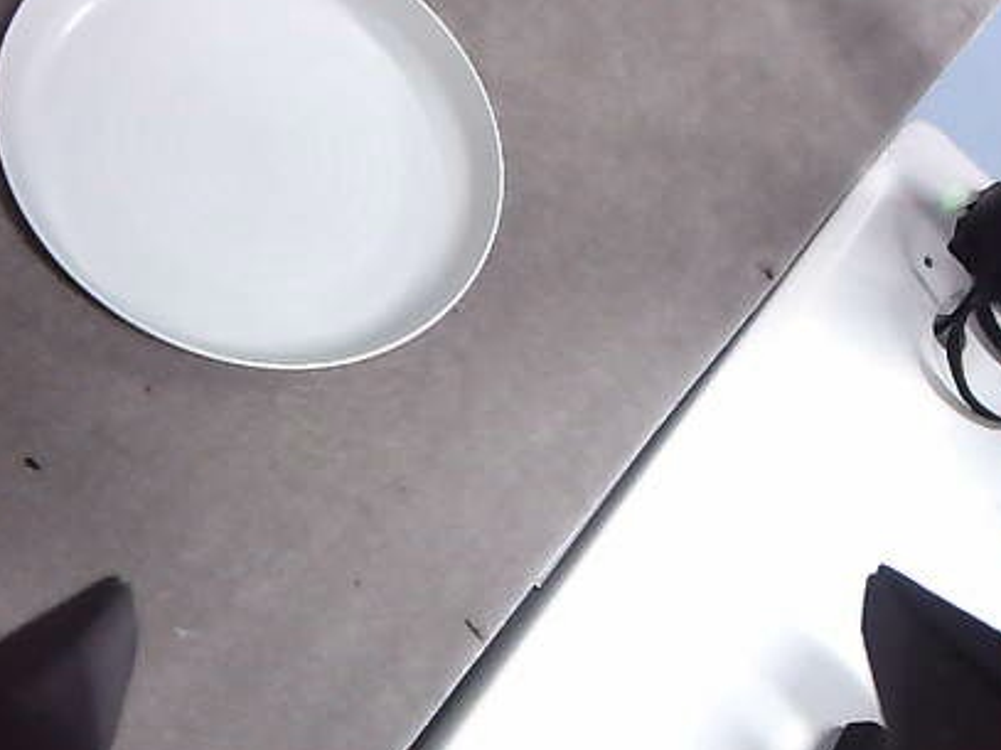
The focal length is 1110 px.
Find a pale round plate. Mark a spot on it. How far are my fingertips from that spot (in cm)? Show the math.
Where the fingertips would meet: at (512, 601), depth ≈ 12.3 cm
Pale round plate: at (252, 146), depth ≈ 42.3 cm
Ahead = object depth − fingertip depth = 42.3 − 12.3 = 30.0 cm
Right of the fingertips ≈ -9.6 cm
Down from the fingertips ≈ -10.1 cm
Total distance = √(ahead² + right² + down²) = √(30.0² + (-9.6)² + (-10.1)²) = 33.1 cm
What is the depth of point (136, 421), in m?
0.376
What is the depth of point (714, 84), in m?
0.541
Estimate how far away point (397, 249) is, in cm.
43.4
